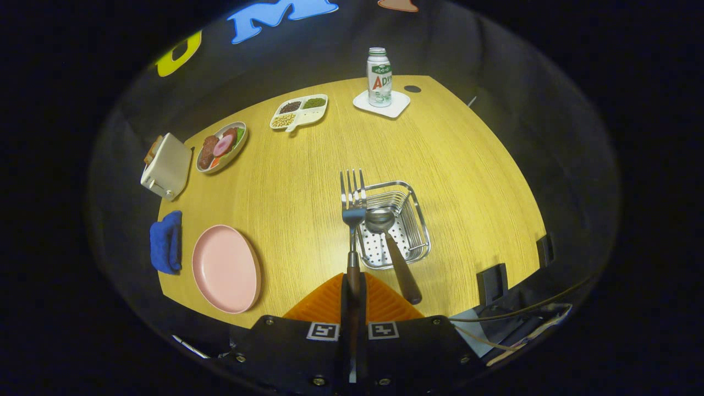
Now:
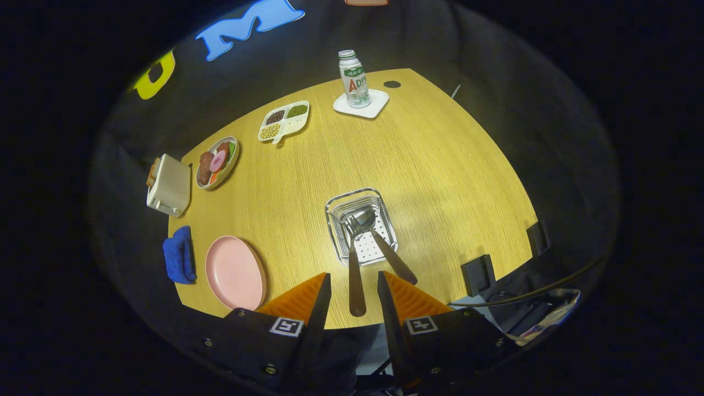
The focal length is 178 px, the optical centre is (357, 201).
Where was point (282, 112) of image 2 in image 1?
[298, 103]
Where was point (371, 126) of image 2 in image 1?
[392, 125]
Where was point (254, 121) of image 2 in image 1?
[268, 109]
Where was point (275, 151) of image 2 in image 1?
[287, 140]
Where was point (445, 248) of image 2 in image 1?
[463, 255]
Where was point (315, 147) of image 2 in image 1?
[332, 140]
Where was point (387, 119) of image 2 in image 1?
[408, 121]
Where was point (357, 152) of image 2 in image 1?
[377, 149]
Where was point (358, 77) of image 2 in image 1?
[385, 75]
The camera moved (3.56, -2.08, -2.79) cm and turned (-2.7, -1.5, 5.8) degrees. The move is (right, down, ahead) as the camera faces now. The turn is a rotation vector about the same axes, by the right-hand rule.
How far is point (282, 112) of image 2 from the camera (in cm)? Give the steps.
Same point in image 1: (298, 103)
Lens distortion: too large to triangulate
Depth ≈ 46.3 cm
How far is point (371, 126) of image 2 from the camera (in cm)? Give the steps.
Same point in image 1: (392, 125)
Lens distortion: too large to triangulate
Depth ≈ 38.6 cm
